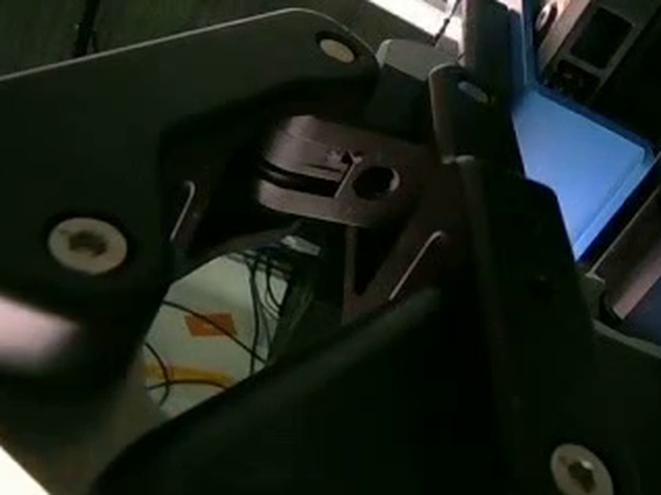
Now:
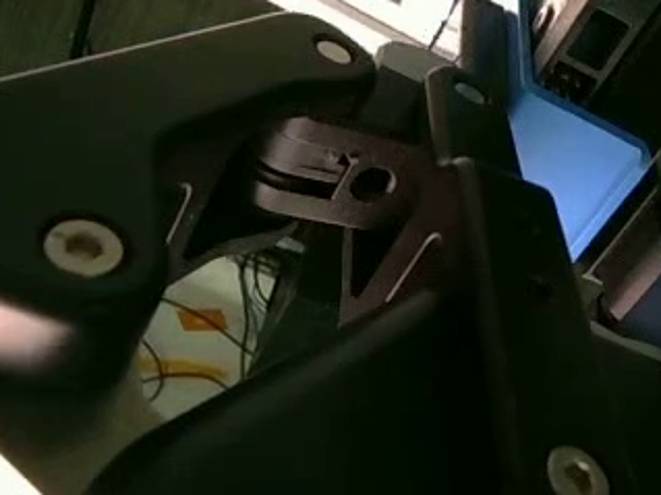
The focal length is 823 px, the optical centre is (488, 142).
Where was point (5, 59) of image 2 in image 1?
[6, 52]
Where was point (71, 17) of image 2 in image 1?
[75, 9]
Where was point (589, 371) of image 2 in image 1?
on the gripper
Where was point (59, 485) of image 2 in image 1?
on the gripper
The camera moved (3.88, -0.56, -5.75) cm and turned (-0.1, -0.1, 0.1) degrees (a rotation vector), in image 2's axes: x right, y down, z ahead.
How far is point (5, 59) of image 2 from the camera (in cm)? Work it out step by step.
In image 1: (6, 52)
Lens distortion: small
Corrected for the turn = (6, 52) rotated by (0.1, 0.1, -0.1) degrees = (8, 51)
Shift in y = 51 − 59 = -8 px, too small to triangulate
Estimated depth ≈ 141.9 cm
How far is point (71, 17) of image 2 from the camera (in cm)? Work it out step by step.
In image 1: (75, 9)
Lens distortion: small
Corrected for the turn = (75, 9) rotated by (0.1, 0.1, -0.1) degrees = (76, 8)
Shift in y = 8 − 17 = -9 px, too small to triangulate
Estimated depth ≈ 137.1 cm
